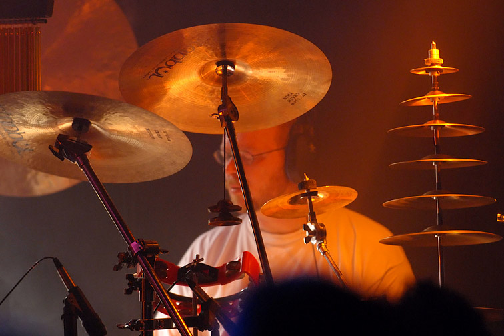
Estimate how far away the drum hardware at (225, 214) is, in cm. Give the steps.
Edge pixels: (207, 209), (241, 209)
Physical size ≈ 6.9 cm
Apparent size = 241 - 207 = 34 px
Focal length ≈ 4170 px
Depth = focal length × physical size / apparent size = 4170 × 6.9 / 34 = 846.3 cm
